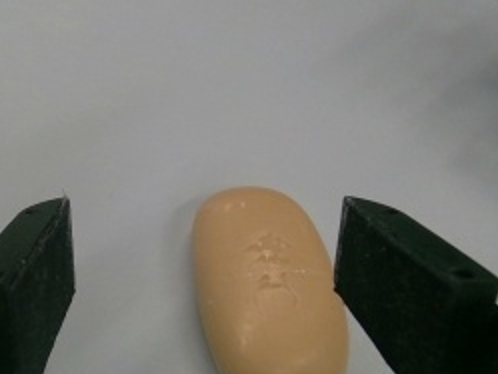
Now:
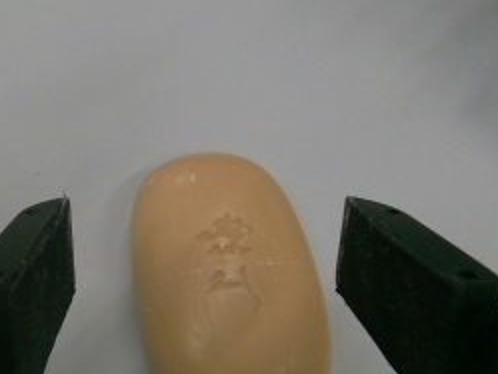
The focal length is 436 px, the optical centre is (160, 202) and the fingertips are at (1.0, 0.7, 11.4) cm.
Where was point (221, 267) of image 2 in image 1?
[266, 272]
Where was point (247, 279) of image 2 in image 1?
[286, 282]
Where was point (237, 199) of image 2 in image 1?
[276, 222]
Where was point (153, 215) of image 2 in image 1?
[211, 231]
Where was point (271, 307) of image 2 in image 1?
[305, 303]
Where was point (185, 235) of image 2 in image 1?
[237, 247]
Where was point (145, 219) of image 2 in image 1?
[204, 234]
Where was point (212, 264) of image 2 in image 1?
[259, 270]
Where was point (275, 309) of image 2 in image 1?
[308, 305]
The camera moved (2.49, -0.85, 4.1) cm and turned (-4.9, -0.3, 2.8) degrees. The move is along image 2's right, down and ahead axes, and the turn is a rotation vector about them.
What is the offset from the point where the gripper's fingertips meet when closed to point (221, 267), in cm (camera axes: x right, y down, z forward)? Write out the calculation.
Match in image 1: (266, 272)
Lens distortion: small
With the camera's turn undone = (266, 272) rotated by (4.9, 0.3, -2.8) degrees = (270, 229)
Shift in x = 270 - 221 = 49 px
Pixels from centre = 270 - 160 = 110 px
Depth = (focal length × move right - pixels from centre × move ahead) / shift = (436 × 2.49 - 110 × 4.1) / 49 = (1085.64 - 451) / 49 = 634.64 / 49 = 13.0 cm
Right of the camera = (x - centre x) × depth / focal length = (221 - 160) × 13.0 / 436 = 1.8 cm
Down from the camera = (y - centre y) × depth / focal length = (267 - 202) × 13.0 / 436 = 1.9 cm
From the fingertips = (right, down, depth) - fingertips = (1.8, 1.9, 13.0) - (1.0, 0.7, 11.4) = (0.8, 1.2, 1.6) cm
Is that point where the fingertips would close? maybe
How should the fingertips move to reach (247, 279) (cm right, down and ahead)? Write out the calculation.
Match in image 1: (286, 282)
Lens distortion: small
With the camera's turn undone = (286, 282) rotated by (4.9, 0.3, -2.8) degrees = (290, 238)
Shift in x = 290 - 247 = 43 px
Pixels from centre = 290 - 160 = 130 px
Depth = (focal length × move right - pixels from centre × move ahead) / shift = (436 × 2.49 - 130 × 4.1) / 43 = (1085.64 - 533) / 43 = 552.64 / 43 = 12.9 cm
Right of the camera = (x - centre x) × depth / focal length = (247 - 160) × 12.9 / 436 = 2.6 cm
Down from the camera = (y - centre y) × depth / focal length = (279 - 202) × 12.9 / 436 = 2.3 cm
From the fingertips = (right, down, depth) - fingertips = (2.6, 2.3, 12.9) - (1.0, 0.7, 11.4) = (1.6, 1.6, 1.5) cm
Is that point where the fingertips would close? no
